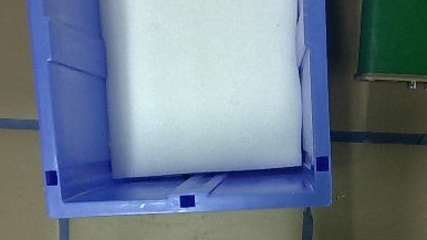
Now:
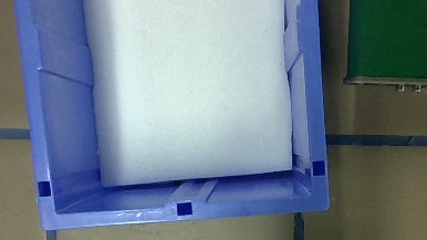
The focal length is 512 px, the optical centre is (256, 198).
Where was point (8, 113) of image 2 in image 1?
[25, 104]
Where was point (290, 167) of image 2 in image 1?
[299, 163]
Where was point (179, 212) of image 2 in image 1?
[182, 205]
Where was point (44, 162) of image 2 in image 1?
[52, 151]
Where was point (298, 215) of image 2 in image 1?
[306, 211]
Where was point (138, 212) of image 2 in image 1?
[142, 203]
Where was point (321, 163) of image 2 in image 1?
[325, 158]
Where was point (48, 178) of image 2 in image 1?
[55, 168]
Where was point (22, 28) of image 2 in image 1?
[34, 20]
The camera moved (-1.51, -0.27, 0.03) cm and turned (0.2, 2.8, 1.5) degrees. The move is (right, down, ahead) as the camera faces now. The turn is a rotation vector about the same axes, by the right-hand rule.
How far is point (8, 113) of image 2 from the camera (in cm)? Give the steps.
Same point in image 1: (25, 104)
Lens distortion: small
Corrected for the turn = (25, 104) rotated by (-0.2, -2.8, -1.5) degrees = (-8, 110)
Parallax in x = -8 − 8 = -16 px
Pixels from centre = -8 − 256 = -264 px
Depth = (focal length × move right − pixels from centre × move ahead) ÷ parallax = (512 × (-1.51) − (-264) × 0.03) ÷ (-16) = (-773.12 − (-7.92)) ÷ (-16) = -765.2 ÷ (-16) = 47.8 cm
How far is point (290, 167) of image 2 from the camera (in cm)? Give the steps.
Same point in image 1: (299, 163)
Lens distortion: small
Corrected for the turn = (299, 163) rotated by (-0.2, -2.8, -1.5) degrees = (273, 164)
Parallax in x = 273 − 290 = -17 px
Pixels from centre = 273 − 256 = 17 px
Depth = (focal length × move right − pixels from centre × move ahead) ÷ parallax = (512 × (-1.51) − 17 × 0.03) ÷ (-17) = (-773.12 − 0.51) ÷ (-17) = -773.63 ÷ (-17) = 45.5 cm
